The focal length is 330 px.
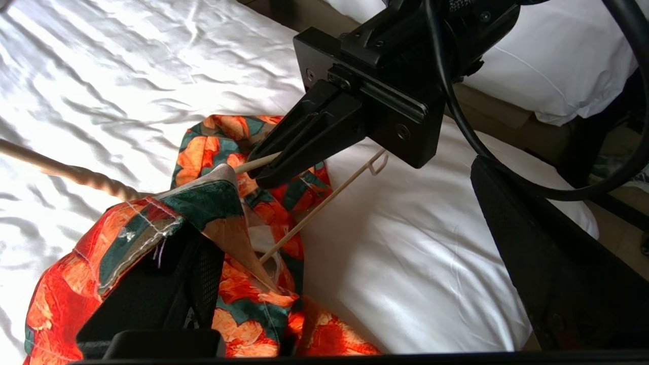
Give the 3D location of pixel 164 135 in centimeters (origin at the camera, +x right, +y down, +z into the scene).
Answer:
(-22.7, -7.8, 47.3)

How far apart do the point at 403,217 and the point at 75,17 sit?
71.6cm

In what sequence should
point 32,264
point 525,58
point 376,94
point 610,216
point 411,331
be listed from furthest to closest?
point 610,216 → point 525,58 → point 32,264 → point 411,331 → point 376,94

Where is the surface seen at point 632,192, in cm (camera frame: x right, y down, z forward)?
(96.0, 0.7, 101.0)

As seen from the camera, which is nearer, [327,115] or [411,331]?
[327,115]

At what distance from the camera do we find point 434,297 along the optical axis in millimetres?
344

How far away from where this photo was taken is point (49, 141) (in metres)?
0.472

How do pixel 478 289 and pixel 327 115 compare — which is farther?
pixel 478 289

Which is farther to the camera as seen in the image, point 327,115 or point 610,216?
point 610,216

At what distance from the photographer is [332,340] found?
12.25 inches

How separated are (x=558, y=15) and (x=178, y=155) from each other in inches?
33.22

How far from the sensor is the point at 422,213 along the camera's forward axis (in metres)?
0.394

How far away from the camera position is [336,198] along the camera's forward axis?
0.409m

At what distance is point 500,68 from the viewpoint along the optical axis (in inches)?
34.38

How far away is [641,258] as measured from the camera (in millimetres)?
922

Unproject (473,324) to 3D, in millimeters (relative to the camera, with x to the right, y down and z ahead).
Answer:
(155, 138, 335)

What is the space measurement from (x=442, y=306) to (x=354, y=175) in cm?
17.8

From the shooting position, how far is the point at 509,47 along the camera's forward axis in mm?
823

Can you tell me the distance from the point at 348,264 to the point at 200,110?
0.326m

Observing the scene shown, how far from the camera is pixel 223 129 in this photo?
0.442 meters

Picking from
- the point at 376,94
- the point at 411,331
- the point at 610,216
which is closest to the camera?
the point at 376,94

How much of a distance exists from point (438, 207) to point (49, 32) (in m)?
0.742

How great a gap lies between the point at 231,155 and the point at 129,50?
1.136ft
